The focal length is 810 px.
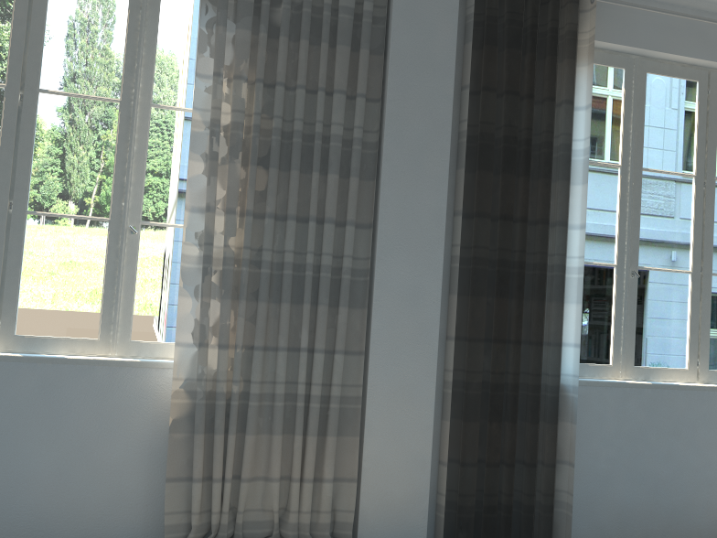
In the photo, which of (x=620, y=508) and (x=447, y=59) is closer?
(x=447, y=59)

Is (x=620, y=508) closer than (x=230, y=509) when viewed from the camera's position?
No

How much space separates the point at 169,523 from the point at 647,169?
133 inches

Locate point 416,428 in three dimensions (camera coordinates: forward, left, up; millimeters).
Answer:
(4244, -304, -833)

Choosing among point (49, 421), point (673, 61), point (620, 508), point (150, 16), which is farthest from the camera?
point (673, 61)

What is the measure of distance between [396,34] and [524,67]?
78cm

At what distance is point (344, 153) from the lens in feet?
14.1

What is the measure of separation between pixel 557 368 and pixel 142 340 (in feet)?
7.26

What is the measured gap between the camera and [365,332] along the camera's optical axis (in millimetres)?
4194

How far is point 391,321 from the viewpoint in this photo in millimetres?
4230

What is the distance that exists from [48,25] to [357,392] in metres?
2.40

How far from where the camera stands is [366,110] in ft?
14.2

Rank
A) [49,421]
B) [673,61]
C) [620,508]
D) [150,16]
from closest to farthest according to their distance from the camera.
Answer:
[49,421]
[150,16]
[620,508]
[673,61]

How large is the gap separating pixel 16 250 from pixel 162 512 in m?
1.46

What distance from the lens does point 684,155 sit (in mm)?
4979

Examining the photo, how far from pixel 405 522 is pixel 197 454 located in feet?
3.73

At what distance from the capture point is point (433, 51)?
433 centimetres

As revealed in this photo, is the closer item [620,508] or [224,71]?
[224,71]

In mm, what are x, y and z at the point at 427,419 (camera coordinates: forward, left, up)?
(4260, -363, -789)

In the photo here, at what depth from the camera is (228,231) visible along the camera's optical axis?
159 inches

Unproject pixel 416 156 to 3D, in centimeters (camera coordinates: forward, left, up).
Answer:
(429, -31, 60)

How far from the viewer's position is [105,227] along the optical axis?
4102mm

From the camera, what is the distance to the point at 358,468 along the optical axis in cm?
423
